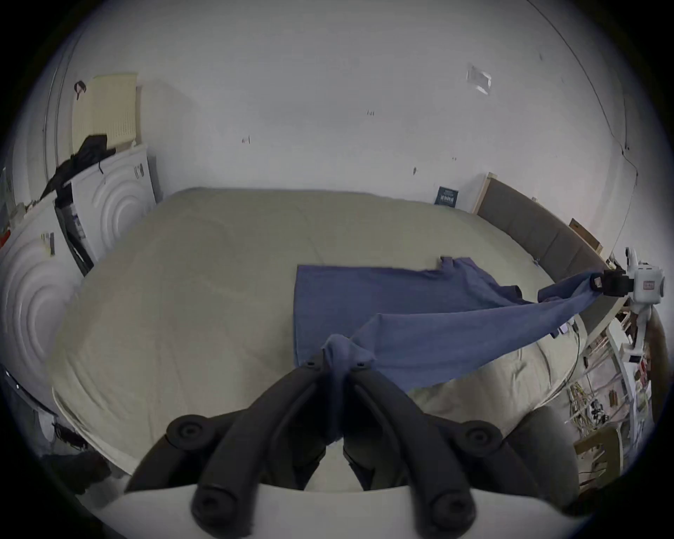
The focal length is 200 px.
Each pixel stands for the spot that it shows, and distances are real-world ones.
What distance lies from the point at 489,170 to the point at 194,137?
76.96 inches

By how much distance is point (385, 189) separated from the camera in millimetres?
1139

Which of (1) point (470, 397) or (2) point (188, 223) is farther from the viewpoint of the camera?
(2) point (188, 223)

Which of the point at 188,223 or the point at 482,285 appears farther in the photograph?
the point at 188,223

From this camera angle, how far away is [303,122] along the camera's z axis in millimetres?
838

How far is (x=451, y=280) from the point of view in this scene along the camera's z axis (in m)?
0.520

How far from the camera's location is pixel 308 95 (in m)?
0.744

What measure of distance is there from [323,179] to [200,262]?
0.833 m

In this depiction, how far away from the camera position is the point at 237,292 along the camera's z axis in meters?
0.398

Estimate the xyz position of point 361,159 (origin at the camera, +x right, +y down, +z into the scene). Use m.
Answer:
(0.135, -0.623, 1.006)

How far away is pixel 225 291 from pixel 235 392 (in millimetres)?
224

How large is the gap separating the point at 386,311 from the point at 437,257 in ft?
1.134

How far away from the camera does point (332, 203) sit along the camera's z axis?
2.896 feet

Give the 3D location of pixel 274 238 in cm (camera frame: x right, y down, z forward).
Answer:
(-19.1, -9.6, 58.0)

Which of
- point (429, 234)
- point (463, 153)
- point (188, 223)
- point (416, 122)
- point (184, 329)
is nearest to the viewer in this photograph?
point (184, 329)

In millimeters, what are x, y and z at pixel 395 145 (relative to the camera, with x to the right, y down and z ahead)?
(334, -716, 968)

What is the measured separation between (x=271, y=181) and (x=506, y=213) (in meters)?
1.452

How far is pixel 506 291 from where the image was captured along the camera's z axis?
1.575 feet

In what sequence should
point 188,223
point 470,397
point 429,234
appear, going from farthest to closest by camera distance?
point 429,234
point 188,223
point 470,397

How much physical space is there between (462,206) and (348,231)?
44.62 inches

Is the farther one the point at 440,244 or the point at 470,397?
the point at 440,244

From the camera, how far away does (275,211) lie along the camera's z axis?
2.408ft

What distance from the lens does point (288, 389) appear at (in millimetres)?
71
